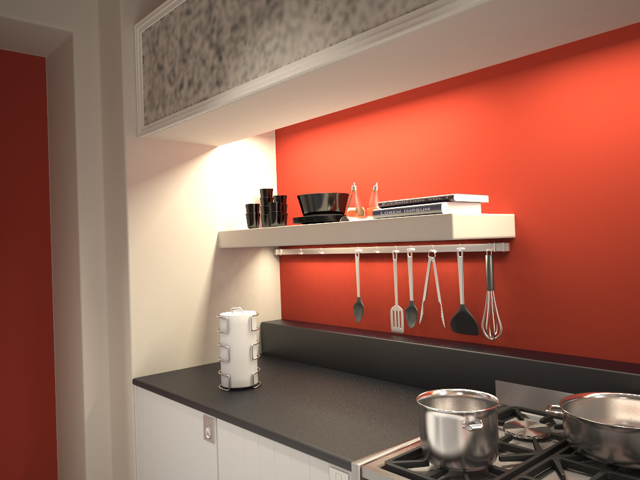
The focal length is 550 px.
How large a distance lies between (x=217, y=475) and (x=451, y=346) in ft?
3.10

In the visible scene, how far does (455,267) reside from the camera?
2140 mm

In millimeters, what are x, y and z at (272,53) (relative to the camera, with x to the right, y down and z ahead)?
(-148, -576, 1740)

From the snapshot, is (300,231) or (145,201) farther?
(145,201)

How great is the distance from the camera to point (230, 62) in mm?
1922

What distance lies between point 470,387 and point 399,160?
0.96 m

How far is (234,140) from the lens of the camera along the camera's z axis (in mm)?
2618

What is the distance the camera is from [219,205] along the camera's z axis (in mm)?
2738

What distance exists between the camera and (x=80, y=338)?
257cm

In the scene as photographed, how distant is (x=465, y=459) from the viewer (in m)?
1.29

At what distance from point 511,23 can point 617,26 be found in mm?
275

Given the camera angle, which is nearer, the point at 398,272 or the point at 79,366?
the point at 398,272

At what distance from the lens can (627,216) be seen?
5.51 feet

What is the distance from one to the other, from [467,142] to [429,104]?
0.24 metres

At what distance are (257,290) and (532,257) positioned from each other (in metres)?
1.45

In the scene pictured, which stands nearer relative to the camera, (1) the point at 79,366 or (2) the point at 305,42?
(2) the point at 305,42

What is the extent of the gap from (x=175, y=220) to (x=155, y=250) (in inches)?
6.7

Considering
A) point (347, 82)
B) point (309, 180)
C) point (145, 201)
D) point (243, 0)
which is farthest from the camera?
point (309, 180)

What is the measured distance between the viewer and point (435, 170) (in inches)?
86.7

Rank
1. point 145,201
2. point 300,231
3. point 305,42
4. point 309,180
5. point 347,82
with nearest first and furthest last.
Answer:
point 305,42 → point 347,82 → point 300,231 → point 145,201 → point 309,180

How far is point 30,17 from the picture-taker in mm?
2444

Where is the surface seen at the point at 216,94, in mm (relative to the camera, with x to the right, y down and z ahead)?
(-372, -513, 1994)

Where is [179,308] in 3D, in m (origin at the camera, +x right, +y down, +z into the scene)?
(-0.66, 0.33, 2.58)
